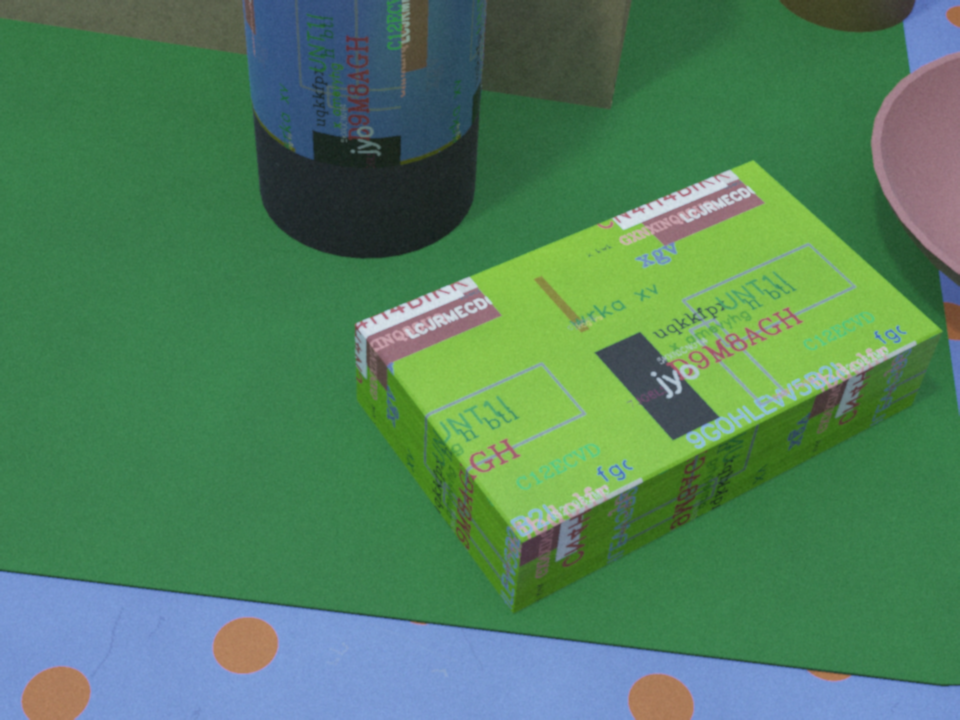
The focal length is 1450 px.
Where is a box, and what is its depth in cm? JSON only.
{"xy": [636, 376], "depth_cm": 41.2}
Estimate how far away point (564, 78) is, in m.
0.542
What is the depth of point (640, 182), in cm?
52.2
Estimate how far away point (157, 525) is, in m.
0.413
